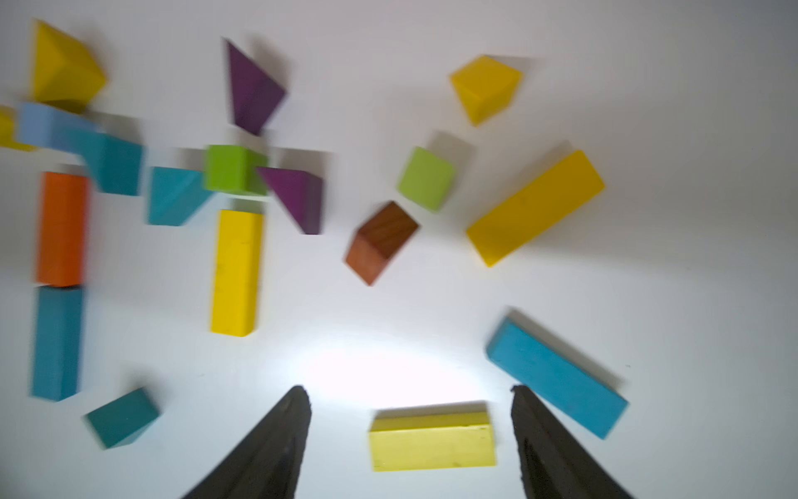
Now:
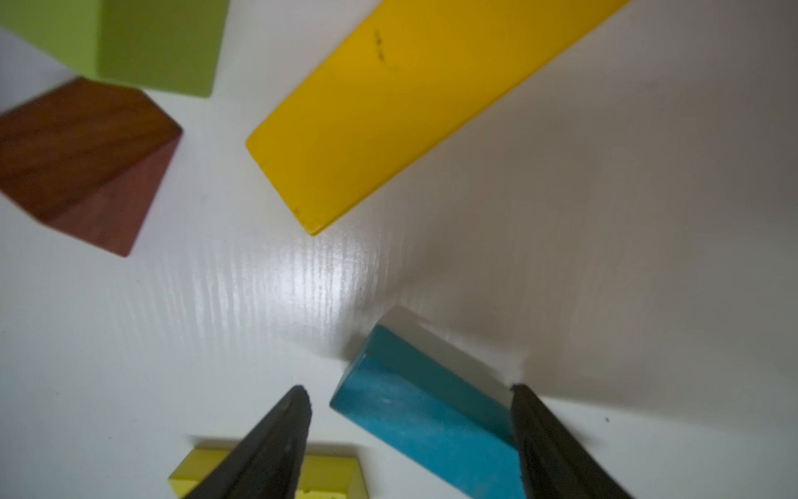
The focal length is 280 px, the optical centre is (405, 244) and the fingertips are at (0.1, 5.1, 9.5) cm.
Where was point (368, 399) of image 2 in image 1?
[509, 348]
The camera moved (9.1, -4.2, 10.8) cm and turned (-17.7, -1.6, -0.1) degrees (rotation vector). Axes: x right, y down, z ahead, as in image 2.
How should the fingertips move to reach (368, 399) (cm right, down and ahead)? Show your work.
Match in image 1: (509, 348)
Lens distortion: small
With the camera's turn undone = (509, 348) rotated by (17.7, 1.6, 0.1) degrees = (511, 258)
Shift in x = 511 - 368 = 143 px
Pixels from centre = 511 - 405 = 106 px
Depth = (focal length · move right - pixels from centre · move ahead) / shift = (280 · 9.1 - 106 · 10.8) / 143 = (2548 - 1144.8) / 143 = 1403.2 / 143 = 9.8 cm
Right of the camera ≈ -1.3 cm
Down from the camera ≈ 5.1 cm
From the fingertips = (right, down, depth) - fingertips = (-1.3, 5.1, 9.8) - (0.1, 5.1, 9.5) = (-1.4, 0.0, 0.3) cm
Between the fingers? yes
